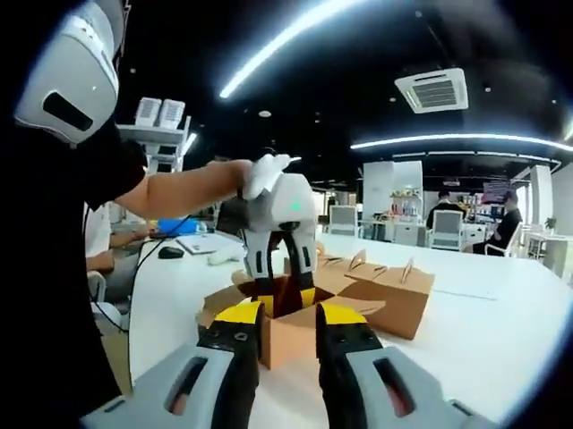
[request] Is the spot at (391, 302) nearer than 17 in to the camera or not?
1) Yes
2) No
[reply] 1
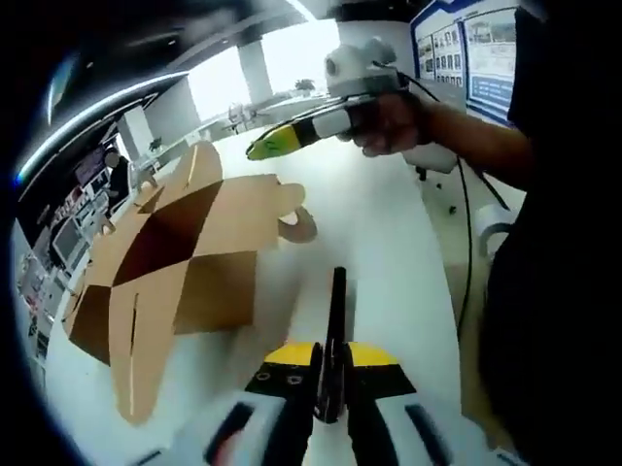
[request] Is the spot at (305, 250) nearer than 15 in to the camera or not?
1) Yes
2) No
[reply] 1
